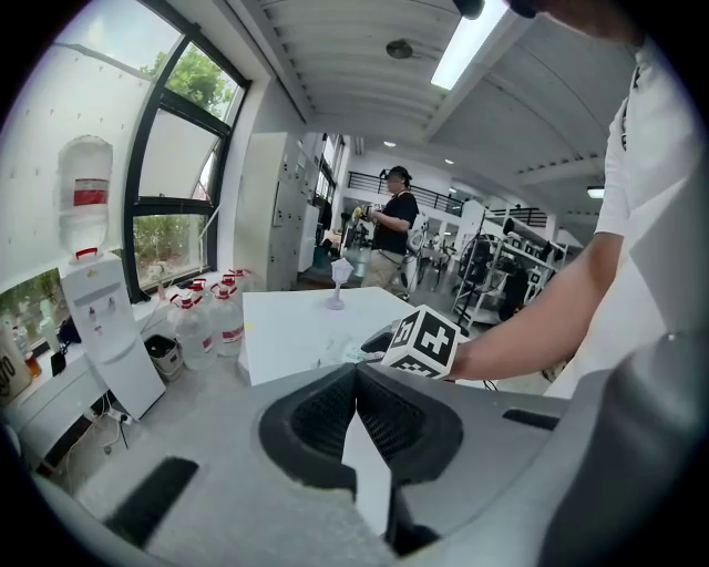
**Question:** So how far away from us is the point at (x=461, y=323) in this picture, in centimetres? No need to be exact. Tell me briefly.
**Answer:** Along the camera's viewing axis, the point at (x=461, y=323) is 247 cm out.

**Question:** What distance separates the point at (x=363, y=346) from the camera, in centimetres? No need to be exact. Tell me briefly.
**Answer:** The range from the camera to the point at (x=363, y=346) is 35 cm.

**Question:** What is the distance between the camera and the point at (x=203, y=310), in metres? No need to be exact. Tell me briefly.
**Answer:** Looking through the camera, the point at (x=203, y=310) is about 0.86 m away.

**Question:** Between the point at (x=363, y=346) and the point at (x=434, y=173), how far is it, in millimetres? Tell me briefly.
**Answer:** Taking depth into account, the point at (x=434, y=173) and the point at (x=363, y=346) are 5391 mm apart.

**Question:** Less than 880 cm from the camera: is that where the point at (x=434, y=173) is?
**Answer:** yes

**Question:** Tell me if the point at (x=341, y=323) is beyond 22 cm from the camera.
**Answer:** yes

